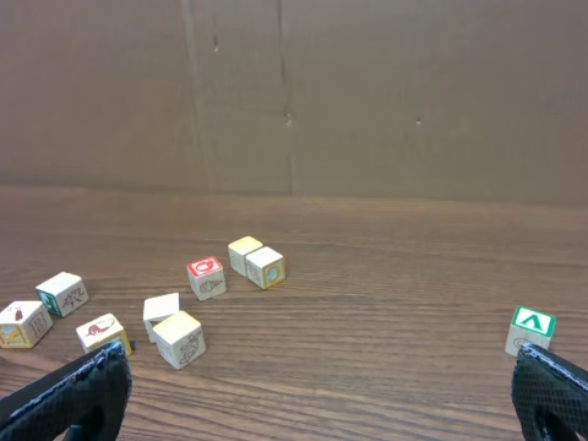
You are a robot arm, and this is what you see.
camera fixed. does the red-line drawing at pixel (103, 325) move left or right to get centred horizontally?
1: left 2: right
2
Relative to the red-line drawing at pixel (103, 325), how far left/right, up/down and forward/back is the red-faced cube at pixel (206, 270), using the camera's directions?
1: 70 mm to the right, 39 mm up, 68 mm forward 2: 70 mm to the left, 39 mm down, 68 mm forward 3: 70 mm to the left, 39 mm up, 68 mm forward 4: 70 mm to the right, 39 mm down, 68 mm forward
1
Is the red-faced cube at pixel (206, 270) too big across to fit between gripper fingers set to 80 mm?
1: Yes 2: No
2
